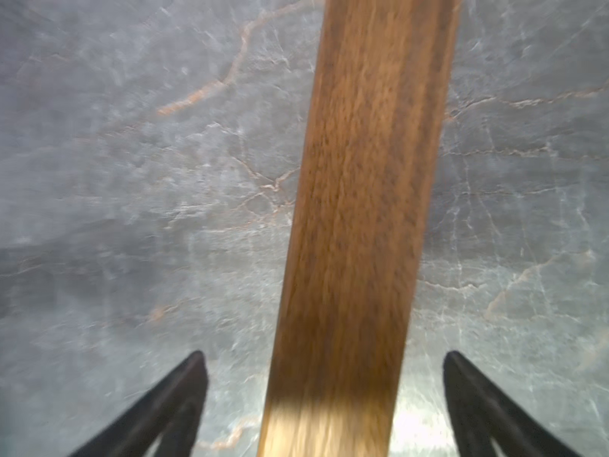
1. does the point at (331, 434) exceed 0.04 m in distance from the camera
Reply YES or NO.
YES
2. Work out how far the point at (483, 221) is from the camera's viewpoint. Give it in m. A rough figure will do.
0.14 m
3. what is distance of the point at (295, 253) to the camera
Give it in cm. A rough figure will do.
10 cm
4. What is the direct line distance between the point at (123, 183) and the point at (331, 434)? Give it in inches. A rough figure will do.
10 in
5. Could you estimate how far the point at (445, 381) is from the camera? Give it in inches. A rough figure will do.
3 in
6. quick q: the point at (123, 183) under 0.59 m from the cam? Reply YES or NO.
YES
